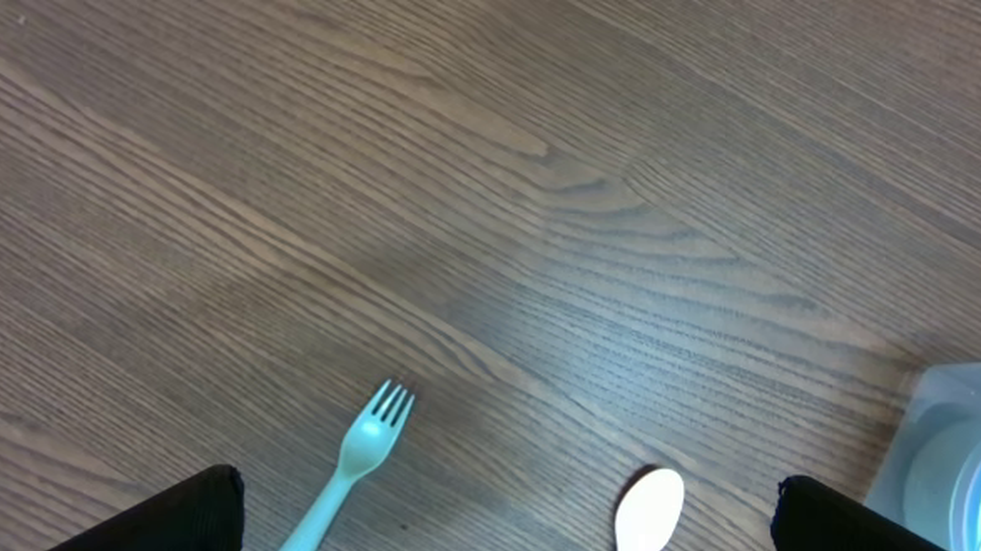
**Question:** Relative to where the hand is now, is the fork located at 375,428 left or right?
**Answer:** Left

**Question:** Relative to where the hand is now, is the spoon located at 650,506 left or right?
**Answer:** Right

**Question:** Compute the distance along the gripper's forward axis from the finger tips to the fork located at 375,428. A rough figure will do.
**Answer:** Approx. 166 mm

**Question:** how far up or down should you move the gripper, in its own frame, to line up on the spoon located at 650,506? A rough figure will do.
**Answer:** 165 mm down

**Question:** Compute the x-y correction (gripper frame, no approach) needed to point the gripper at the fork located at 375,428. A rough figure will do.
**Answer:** 75 mm left and 121 mm down

